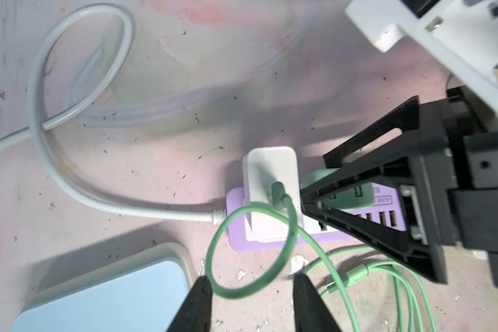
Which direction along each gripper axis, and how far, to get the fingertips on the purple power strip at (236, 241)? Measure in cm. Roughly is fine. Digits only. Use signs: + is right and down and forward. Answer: (-1, 8, 9)
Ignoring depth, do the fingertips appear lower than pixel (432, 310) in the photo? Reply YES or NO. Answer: NO
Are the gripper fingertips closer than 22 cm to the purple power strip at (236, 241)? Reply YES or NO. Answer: YES
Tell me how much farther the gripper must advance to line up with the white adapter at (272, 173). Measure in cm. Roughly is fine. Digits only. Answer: 8
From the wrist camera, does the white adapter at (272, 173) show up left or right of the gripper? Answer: right
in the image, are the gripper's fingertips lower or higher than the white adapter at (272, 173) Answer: lower
